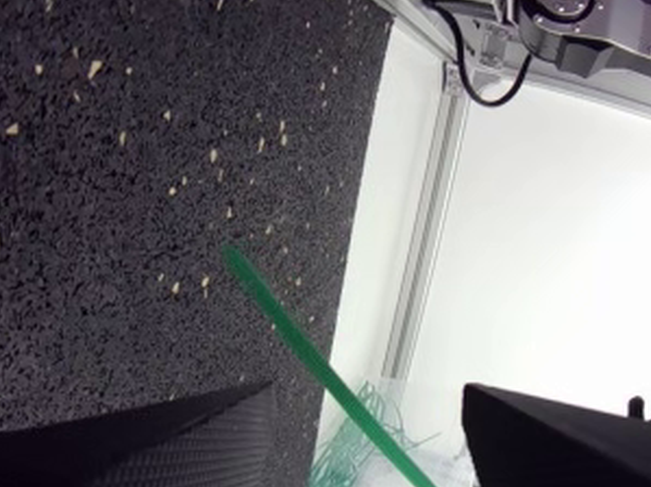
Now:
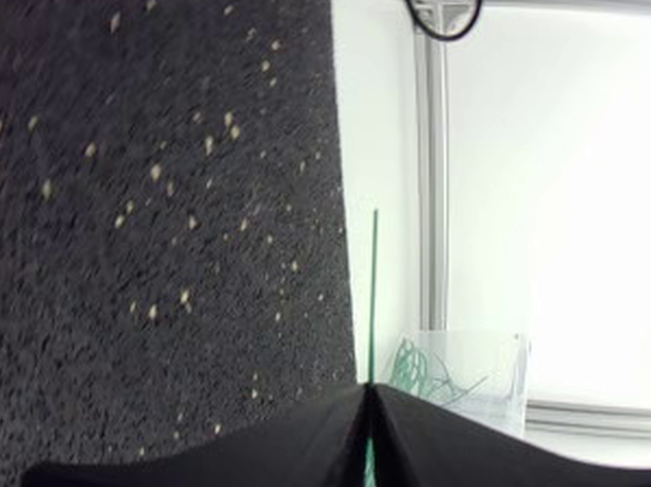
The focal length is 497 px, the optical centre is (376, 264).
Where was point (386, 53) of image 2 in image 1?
[414, 105]
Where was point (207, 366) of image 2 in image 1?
[206, 355]
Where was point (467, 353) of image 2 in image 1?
[422, 407]
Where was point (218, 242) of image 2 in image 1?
[245, 239]
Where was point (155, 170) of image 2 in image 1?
[213, 154]
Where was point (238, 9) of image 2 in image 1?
[315, 27]
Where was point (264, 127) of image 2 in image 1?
[307, 143]
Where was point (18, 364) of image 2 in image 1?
[48, 300]
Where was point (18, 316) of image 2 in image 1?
[62, 253]
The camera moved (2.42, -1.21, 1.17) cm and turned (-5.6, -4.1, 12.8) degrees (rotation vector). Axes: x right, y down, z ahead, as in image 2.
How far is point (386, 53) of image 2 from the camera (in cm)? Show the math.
Match in image 1: (414, 105)
Lens distortion: too large to triangulate
Estimated depth ≈ 51.4 cm
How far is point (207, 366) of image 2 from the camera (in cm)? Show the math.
Match in image 1: (206, 355)
Lens distortion: too large to triangulate
Estimated depth ≈ 22.6 cm
